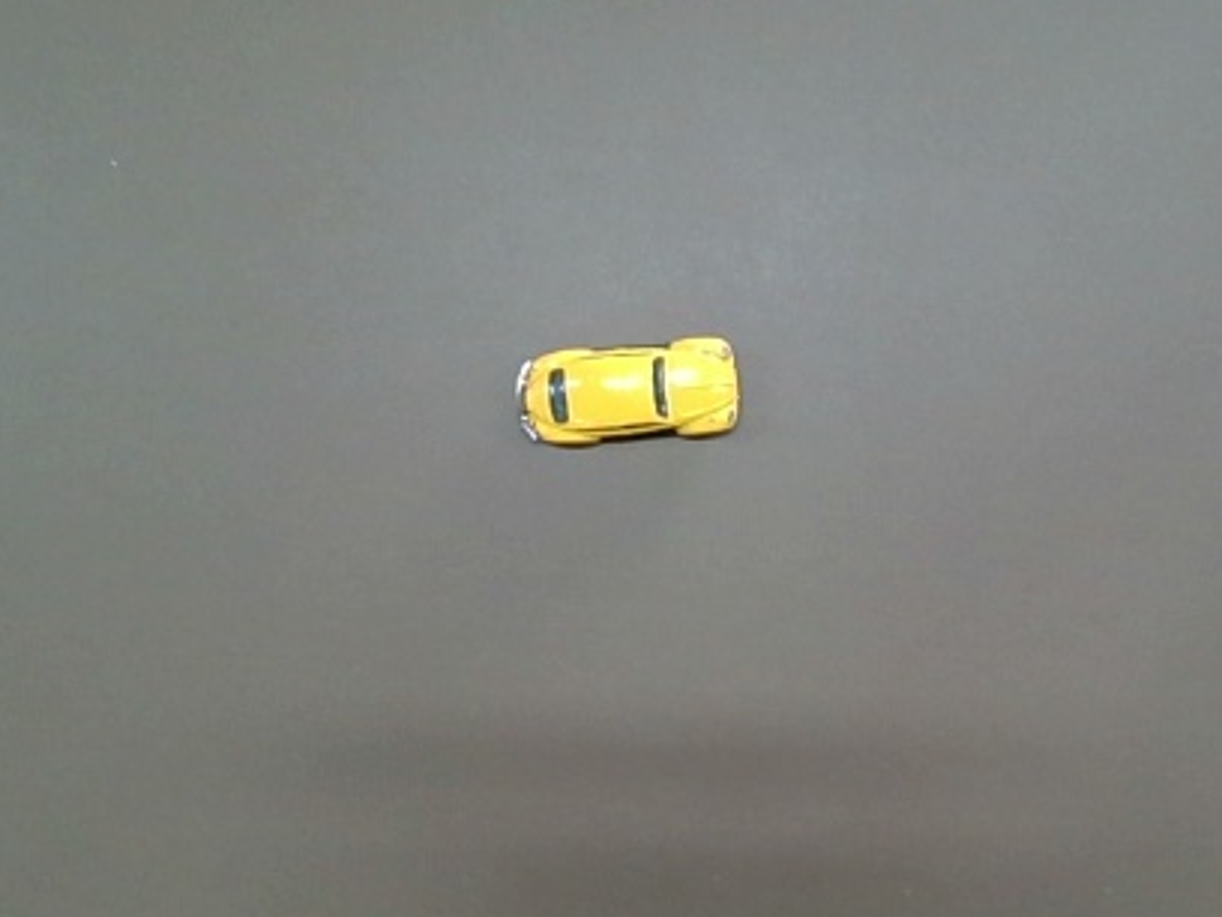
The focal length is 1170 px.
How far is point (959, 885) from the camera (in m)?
0.618
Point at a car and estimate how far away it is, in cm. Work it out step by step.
Location: (579, 394)
Edges: (520, 400), (738, 383)
Size in the image = √((738 − 520)² + (400 − 383)²) = 219 px
True size ≈ 10.9 cm
Distance from the camera = focal length × true size / size in the image = 1170 × 10.9 / 219 = 58.2 cm
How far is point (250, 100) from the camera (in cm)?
58.1
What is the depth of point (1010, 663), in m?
0.607
